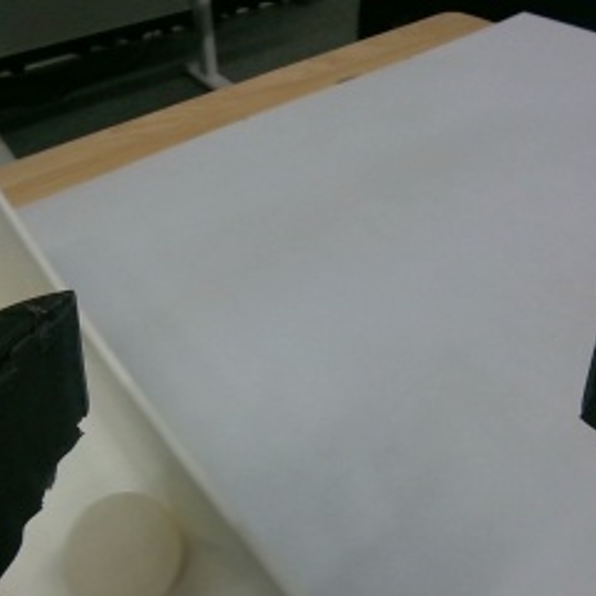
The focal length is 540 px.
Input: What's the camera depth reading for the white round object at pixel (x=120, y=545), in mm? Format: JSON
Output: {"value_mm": 203}
